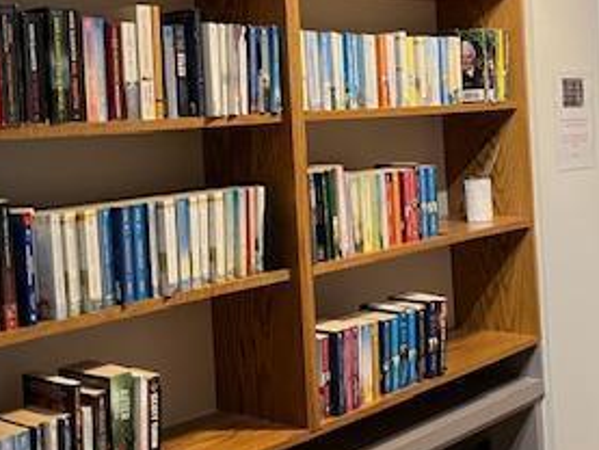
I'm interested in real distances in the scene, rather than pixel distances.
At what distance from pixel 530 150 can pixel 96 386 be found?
1373mm

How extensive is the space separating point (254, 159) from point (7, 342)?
703 mm

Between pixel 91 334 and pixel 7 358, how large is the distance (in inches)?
7.4

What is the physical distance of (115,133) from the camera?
1.74 metres

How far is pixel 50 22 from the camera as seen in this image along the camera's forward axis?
1.65 metres

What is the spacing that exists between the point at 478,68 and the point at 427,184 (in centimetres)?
36

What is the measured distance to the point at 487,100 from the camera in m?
2.56

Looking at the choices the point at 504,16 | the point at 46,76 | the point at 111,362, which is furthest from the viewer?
the point at 504,16

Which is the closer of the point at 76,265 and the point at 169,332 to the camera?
the point at 76,265

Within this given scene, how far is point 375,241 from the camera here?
2.30m

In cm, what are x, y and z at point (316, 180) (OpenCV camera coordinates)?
(4, -10, 214)

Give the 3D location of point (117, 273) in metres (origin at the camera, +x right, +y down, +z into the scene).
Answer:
(-0.32, 0.08, 1.79)

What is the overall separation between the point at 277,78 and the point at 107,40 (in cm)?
40

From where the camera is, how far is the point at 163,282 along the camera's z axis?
186 centimetres

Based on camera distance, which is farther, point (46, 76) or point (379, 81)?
point (379, 81)

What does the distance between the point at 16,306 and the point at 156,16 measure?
1.90ft

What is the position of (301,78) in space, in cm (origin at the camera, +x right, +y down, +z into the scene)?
(0, -30, 205)

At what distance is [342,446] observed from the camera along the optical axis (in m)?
2.30

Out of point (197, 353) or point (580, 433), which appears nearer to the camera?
point (197, 353)

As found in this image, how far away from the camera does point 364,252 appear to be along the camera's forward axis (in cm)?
225

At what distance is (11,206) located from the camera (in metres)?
1.79

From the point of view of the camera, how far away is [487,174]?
8.96ft

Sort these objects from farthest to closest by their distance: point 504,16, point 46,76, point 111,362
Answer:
point 504,16, point 111,362, point 46,76
